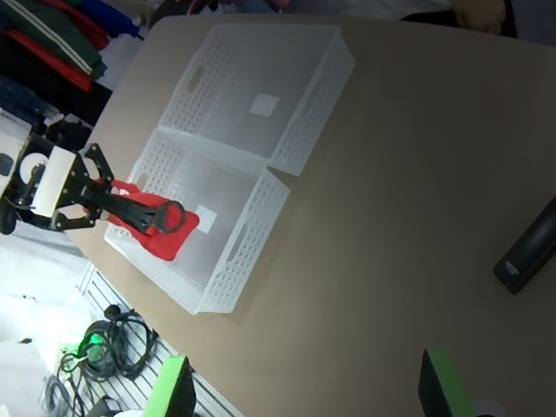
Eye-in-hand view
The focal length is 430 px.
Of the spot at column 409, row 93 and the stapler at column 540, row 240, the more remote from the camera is the spot at column 409, row 93.
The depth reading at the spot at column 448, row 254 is 438 mm.
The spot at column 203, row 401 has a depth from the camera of 736 mm.
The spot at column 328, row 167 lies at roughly 570 mm from the camera.
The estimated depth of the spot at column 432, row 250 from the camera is 450 mm.
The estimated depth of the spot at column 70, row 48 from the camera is 1571 mm.
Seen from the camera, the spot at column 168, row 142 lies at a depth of 736 mm.
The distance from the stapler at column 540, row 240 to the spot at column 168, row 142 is 604 mm.
